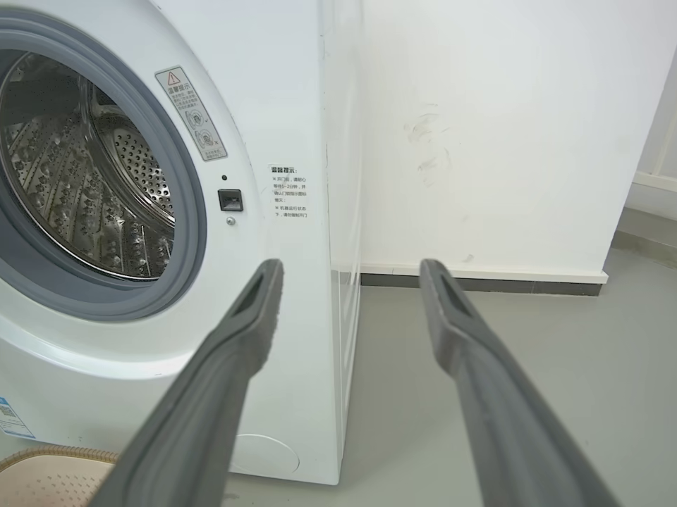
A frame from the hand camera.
**If you stretched a string from the spot at pixel (51,208) straight to the spot at pixel (439,208), how long would it be? Report lengths in centimetres.**
approximately 81.4 cm

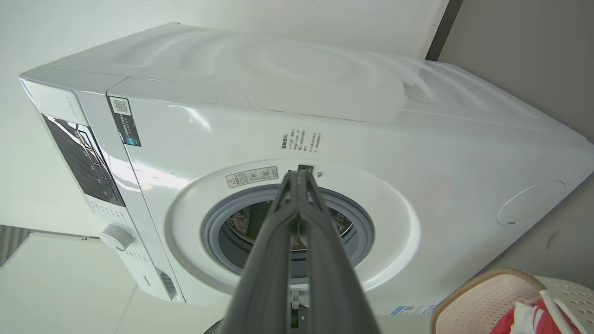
**If you stretched a string from the spot at pixel (345,89) straight to the spot at pixel (143,152), how long would it be? Report lengths in centimetres.**
approximately 30.6 cm

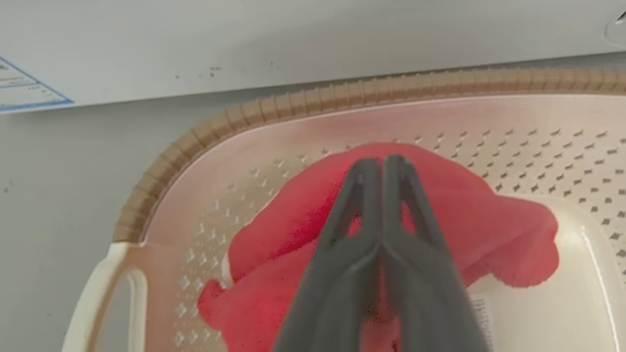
**If you stretched a string from the spot at pixel (1,153) straight to the spot at pixel (533,148), how long would it be? Report lengths in centimetres.**
approximately 40.9 cm

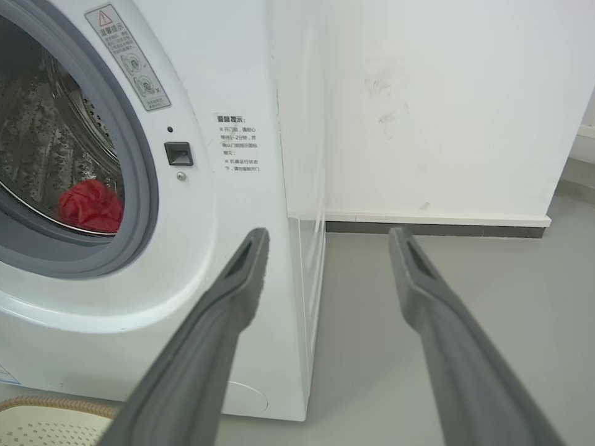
**If you stretched a string from the spot at pixel (543,293) straight to the spot at pixel (224,84), how long would it be? Report lengths in centimetres.**
approximately 86.3 cm

